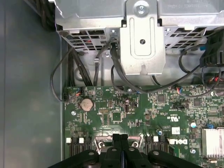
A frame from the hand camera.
The depth of the metal drive cage at pixel <143, 31> is 15.0 centimetres.
The depth of the coin battery at pixel <86, 104> is 22.7 centimetres.
The depth of pixel <83, 25> is 15.6 centimetres.
